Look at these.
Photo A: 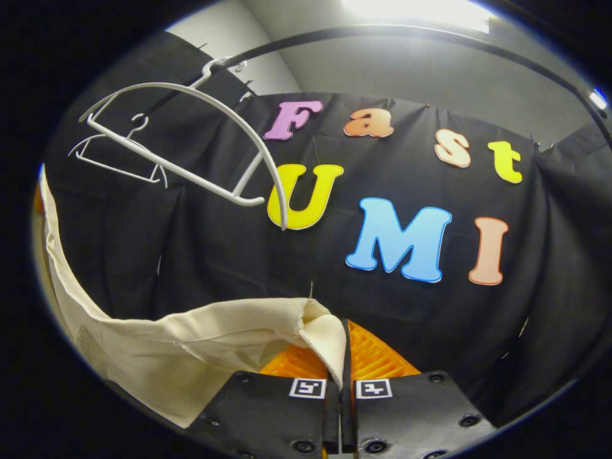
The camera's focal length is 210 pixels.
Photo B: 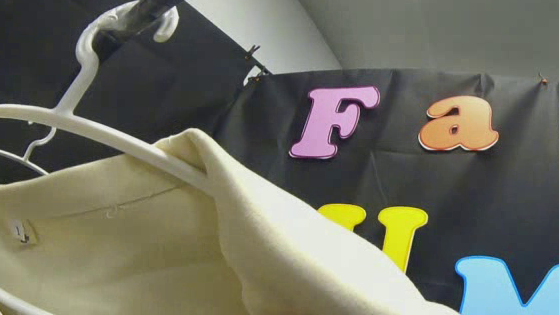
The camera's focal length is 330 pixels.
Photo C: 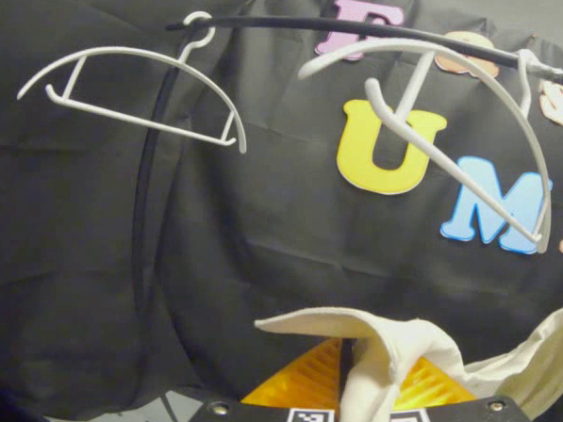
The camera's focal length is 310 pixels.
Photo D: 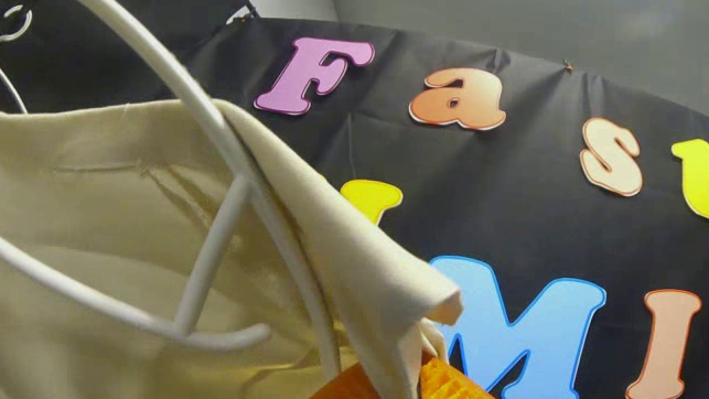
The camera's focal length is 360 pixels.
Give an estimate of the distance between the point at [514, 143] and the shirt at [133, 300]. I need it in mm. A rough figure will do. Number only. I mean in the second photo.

902

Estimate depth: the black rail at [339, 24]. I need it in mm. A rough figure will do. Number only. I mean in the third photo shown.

266

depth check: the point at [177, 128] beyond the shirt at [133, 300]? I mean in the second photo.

yes

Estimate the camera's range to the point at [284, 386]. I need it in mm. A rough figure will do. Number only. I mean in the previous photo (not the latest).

97

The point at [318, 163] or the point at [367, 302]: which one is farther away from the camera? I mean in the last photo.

point at [318, 163]

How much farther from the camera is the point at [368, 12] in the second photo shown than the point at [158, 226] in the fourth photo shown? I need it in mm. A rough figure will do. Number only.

2148

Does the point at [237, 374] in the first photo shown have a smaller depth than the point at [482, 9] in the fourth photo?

yes

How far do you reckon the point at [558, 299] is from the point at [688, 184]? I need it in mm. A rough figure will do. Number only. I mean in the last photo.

510

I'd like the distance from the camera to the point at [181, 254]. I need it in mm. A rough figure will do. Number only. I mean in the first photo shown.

819

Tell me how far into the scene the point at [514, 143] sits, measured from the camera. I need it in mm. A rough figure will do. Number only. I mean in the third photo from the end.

695

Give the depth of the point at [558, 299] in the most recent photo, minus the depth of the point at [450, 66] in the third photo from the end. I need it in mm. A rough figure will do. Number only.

-1813

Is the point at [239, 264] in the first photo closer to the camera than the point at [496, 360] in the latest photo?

no

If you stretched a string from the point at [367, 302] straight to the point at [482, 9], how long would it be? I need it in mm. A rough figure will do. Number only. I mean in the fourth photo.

2508

